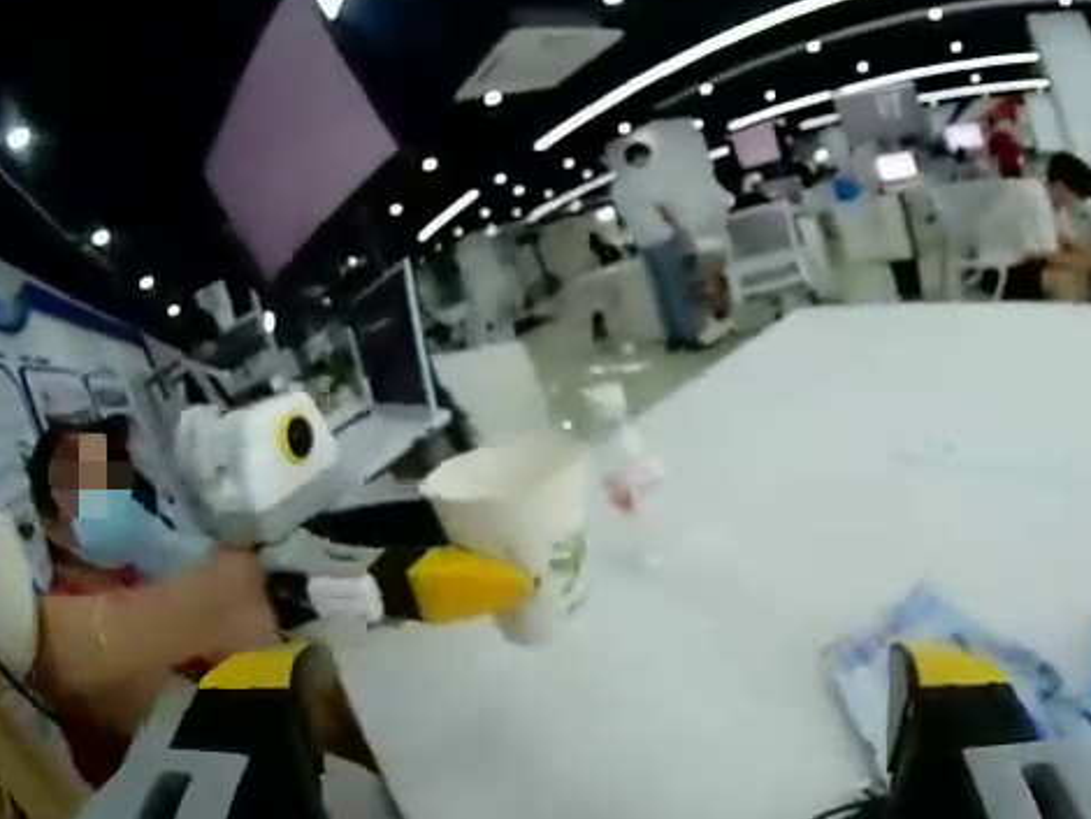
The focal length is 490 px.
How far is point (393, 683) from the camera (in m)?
0.41
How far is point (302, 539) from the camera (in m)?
0.20
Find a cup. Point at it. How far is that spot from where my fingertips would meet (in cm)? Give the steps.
Where the fingertips would meet: pixel (640, 639), depth ≈ 12.8 cm
Cup: pixel (509, 499), depth ≈ 18.1 cm
Ahead = object depth - fingertip depth = 18.1 - 12.8 = 5.3 cm
Right of the fingertips ≈ -4.5 cm
Down from the fingertips ≈ -3.3 cm
Straight-line distance = sqrt(ahead^2 + right^2 + down^2) = sqrt(5.3^2 + (-4.5)^2 + (-3.3)^2) = 7.7 cm
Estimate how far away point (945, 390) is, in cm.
53.7
